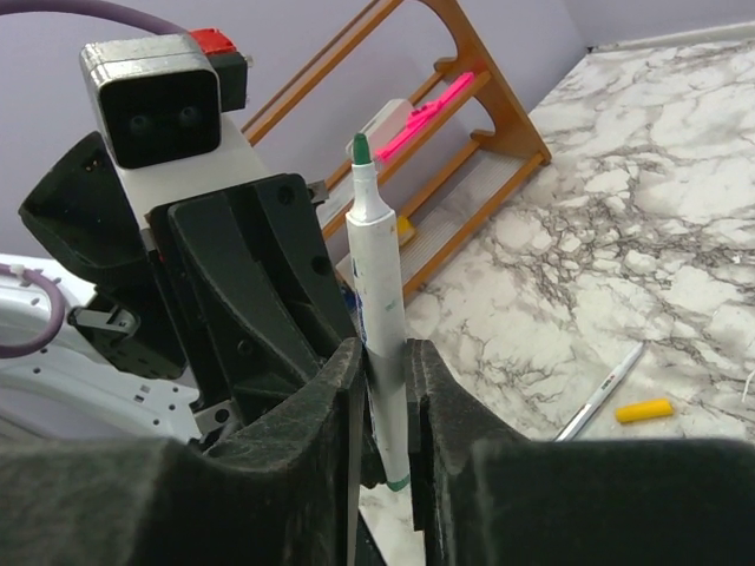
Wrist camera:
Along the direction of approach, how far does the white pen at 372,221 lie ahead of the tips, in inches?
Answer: 0.4 in.
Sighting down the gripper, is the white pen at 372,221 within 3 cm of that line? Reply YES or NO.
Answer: NO.
